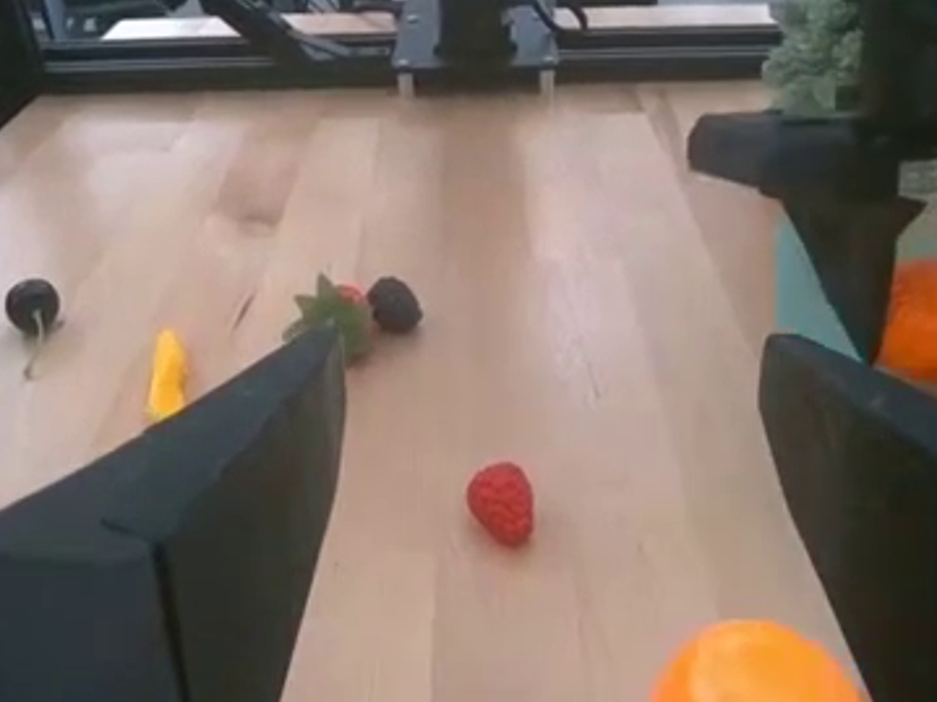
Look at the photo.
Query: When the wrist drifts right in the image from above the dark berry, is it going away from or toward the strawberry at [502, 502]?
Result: toward
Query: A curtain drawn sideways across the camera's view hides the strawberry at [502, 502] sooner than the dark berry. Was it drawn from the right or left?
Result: right
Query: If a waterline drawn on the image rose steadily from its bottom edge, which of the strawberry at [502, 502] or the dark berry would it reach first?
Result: the strawberry
